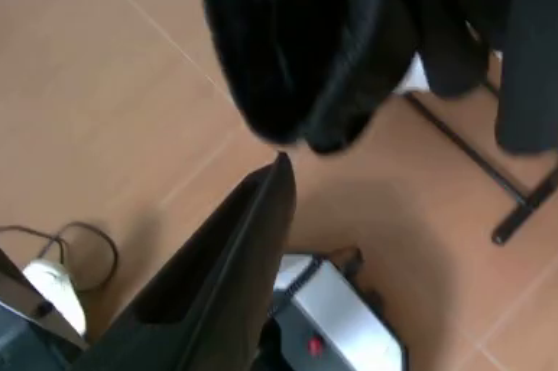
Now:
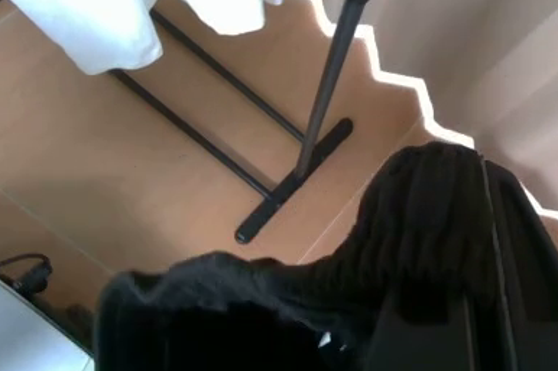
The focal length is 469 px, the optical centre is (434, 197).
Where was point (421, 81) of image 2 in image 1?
out of view
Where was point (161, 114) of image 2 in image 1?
[433, 124]
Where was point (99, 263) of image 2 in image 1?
[384, 252]
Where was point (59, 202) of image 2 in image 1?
[357, 199]
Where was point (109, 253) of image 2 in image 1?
[391, 244]
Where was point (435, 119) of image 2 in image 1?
out of view
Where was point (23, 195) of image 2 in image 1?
[334, 192]
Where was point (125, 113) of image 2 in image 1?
[405, 123]
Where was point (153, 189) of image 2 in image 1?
[426, 191]
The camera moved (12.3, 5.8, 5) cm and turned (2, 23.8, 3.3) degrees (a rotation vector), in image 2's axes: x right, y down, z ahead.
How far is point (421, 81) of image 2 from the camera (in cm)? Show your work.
Same point in image 1: out of view, so can't triangulate
Estimated depth ~ 123.4 cm
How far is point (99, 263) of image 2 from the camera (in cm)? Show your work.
Same point in image 1: (384, 252)
Lens distortion: too large to triangulate
Estimated depth ~ 94.5 cm
